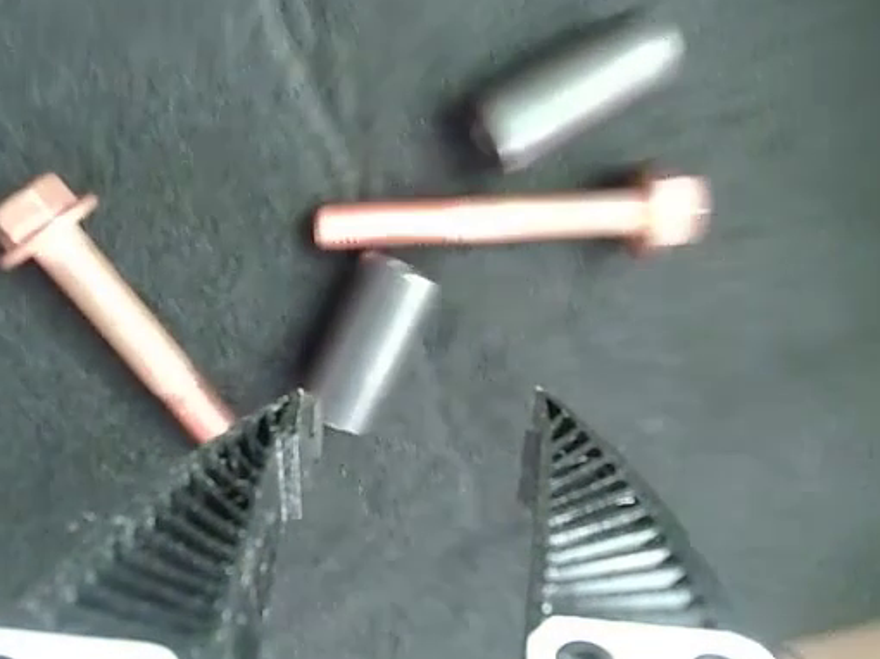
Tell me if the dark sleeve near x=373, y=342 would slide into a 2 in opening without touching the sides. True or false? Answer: True
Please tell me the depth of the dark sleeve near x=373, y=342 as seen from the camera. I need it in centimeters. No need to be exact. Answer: 18 cm
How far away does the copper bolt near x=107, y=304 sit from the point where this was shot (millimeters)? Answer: 166 mm
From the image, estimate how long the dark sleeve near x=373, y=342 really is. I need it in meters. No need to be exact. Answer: 0.04 m
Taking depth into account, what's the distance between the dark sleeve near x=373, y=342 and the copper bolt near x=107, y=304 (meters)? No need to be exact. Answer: 0.06 m
